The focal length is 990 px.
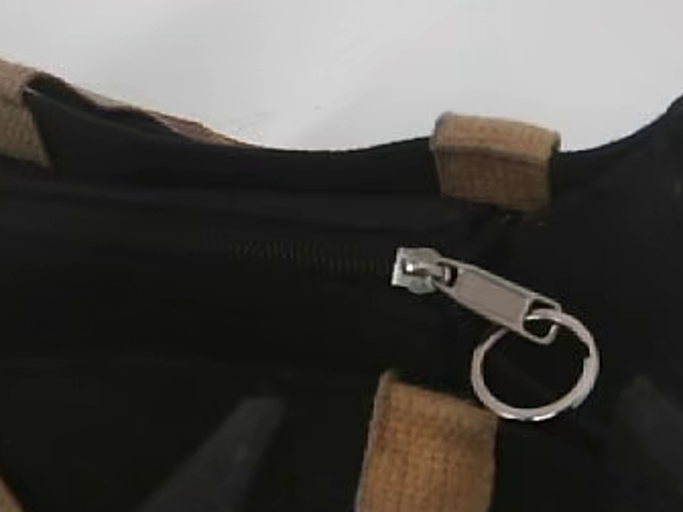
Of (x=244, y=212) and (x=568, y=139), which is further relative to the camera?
(x=568, y=139)

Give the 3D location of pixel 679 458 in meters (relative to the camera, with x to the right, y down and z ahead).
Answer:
(0.034, 0.020, 0.096)

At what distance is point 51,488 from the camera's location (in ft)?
0.769

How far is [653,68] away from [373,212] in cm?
25.1

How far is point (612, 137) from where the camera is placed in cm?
39.5

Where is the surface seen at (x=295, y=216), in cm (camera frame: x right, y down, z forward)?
(-0.9, -0.8, 20.3)

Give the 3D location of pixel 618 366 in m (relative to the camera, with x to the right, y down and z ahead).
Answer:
(0.058, 0.023, 0.205)

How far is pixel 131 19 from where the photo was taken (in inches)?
18.79

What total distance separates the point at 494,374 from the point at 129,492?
0.089m

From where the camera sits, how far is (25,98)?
0.763ft

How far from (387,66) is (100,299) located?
0.250 m

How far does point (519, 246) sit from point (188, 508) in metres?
0.118

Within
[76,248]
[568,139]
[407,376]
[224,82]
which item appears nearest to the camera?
[407,376]

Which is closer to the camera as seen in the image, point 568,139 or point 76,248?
point 76,248

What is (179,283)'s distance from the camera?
206 millimetres

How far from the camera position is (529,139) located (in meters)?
0.199

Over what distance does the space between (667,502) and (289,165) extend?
0.435 feet

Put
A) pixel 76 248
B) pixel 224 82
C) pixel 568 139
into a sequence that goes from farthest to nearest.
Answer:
pixel 224 82 → pixel 568 139 → pixel 76 248

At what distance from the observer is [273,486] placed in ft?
0.350

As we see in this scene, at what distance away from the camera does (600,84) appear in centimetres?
40.7

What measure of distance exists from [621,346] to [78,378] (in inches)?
4.46

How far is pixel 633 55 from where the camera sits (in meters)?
0.410

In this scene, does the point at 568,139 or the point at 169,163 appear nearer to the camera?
the point at 169,163
